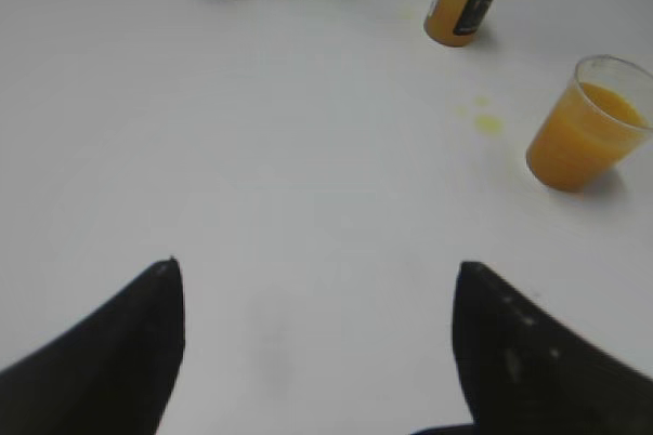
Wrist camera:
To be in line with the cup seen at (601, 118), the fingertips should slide 19 centimetres to the right.
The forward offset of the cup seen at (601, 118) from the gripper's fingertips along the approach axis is 23 centimetres.
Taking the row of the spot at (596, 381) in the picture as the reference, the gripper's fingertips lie above it.
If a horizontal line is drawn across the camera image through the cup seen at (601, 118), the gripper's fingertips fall below it.
